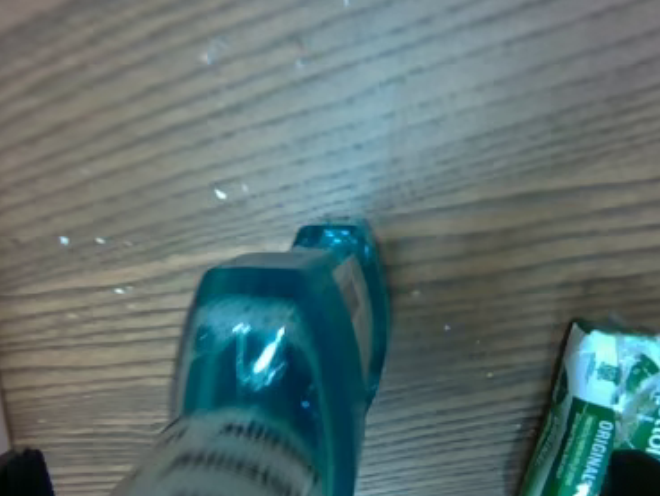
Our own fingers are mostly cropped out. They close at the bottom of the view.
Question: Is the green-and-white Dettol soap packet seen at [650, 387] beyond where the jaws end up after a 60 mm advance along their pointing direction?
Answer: Yes

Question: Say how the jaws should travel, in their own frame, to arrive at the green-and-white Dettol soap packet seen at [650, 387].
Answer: It's 4.5 in right, 1.9 in down and 3.6 in forward.

